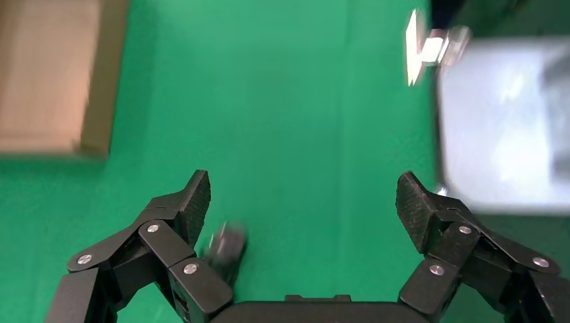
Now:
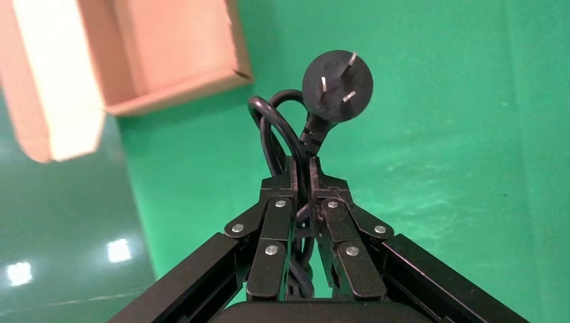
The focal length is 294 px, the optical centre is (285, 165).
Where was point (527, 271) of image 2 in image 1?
out of view
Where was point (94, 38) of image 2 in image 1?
out of view
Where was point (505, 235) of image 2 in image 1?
out of view
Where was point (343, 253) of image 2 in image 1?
on the gripper
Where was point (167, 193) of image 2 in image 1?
out of view
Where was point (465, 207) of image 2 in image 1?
out of view
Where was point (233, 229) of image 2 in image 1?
on the gripper
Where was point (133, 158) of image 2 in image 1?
out of view
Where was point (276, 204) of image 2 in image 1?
on the gripper
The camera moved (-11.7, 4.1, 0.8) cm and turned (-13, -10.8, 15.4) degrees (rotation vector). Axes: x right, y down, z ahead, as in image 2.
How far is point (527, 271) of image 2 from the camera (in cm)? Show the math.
Match in image 1: out of view, so can't triangulate
Estimated depth: about 32.9 cm
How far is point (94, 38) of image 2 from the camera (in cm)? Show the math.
Match in image 1: out of view, so can't triangulate
Estimated depth: about 36.5 cm
